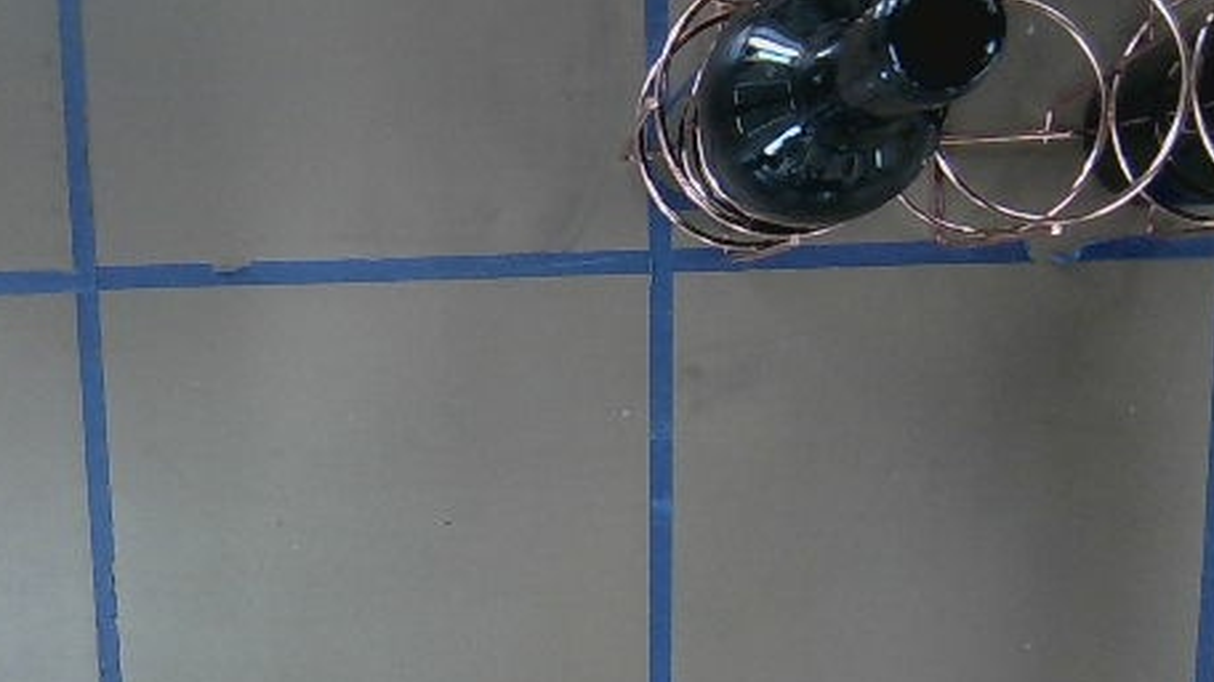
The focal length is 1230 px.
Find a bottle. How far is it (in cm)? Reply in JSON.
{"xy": [829, 81], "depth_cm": 31.5}
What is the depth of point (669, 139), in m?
0.400
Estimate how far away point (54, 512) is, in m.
0.539
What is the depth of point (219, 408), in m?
0.531
